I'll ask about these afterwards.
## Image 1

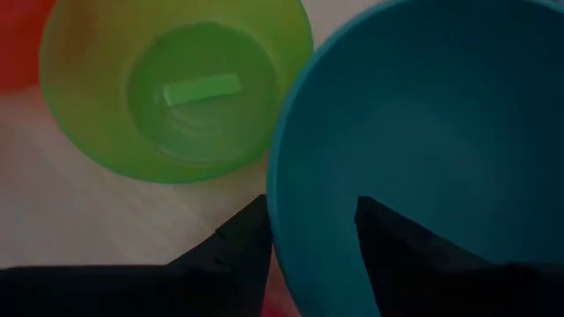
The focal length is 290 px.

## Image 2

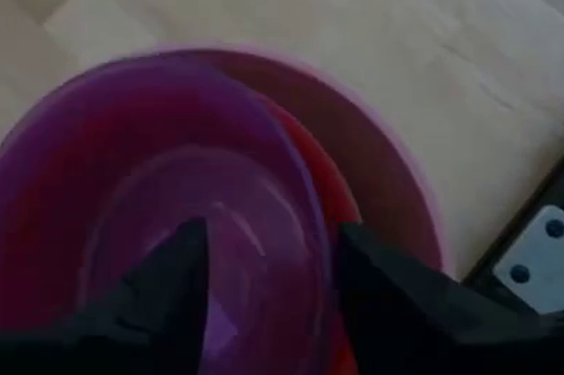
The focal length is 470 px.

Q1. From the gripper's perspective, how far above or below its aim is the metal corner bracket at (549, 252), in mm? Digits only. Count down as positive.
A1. 72

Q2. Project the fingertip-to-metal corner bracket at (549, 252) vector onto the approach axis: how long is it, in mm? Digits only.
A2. 110

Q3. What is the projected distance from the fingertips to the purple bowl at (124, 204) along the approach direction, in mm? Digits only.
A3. 27

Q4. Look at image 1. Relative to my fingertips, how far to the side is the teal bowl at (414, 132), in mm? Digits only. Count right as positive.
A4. 58

